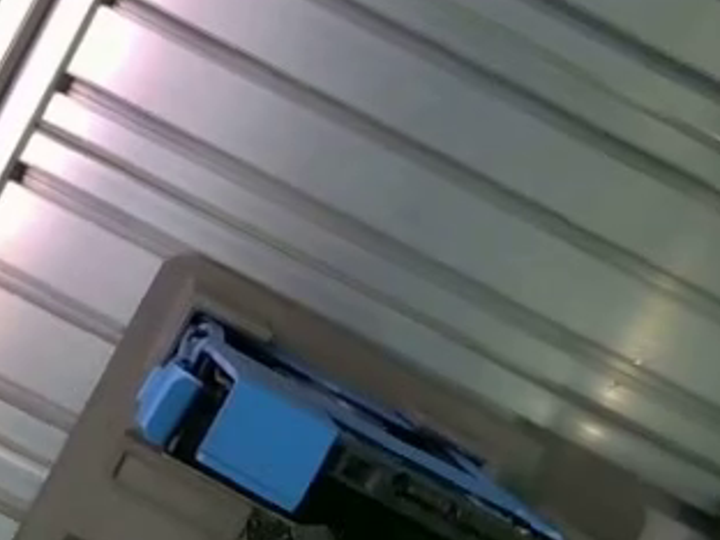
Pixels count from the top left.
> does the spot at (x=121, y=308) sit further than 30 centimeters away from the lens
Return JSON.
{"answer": true}
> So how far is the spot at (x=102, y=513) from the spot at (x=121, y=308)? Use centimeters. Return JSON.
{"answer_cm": 7.9}
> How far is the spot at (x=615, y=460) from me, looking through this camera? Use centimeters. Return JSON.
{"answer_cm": 39.0}
